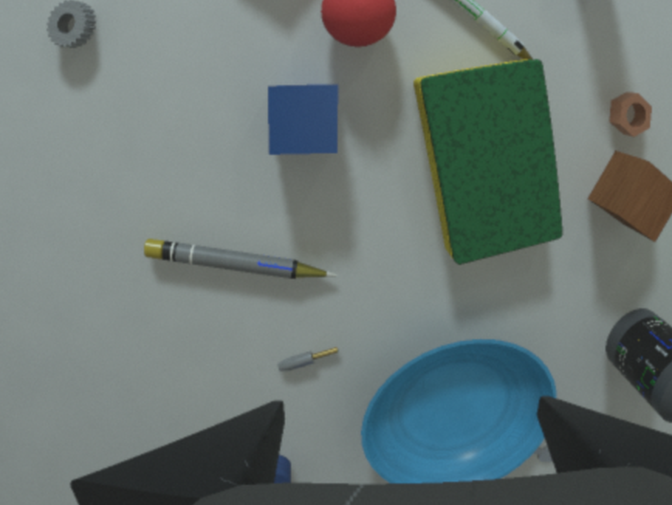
**Would you say the bowl at column 457, row 414 is behind the block at column 302, row 120, depth-wise, from the camera's view?
a: No
b: Yes**
b

**Based on this photo, what's the distance between the marker at column 231, row 259 and the ball at column 358, row 11?
a: 15.9 cm
b: 33.8 cm**
a

**Distance, the plug at column 304, row 360 to the bowl at column 457, row 414?
a: 9.1 cm
b: 12.7 cm**
b

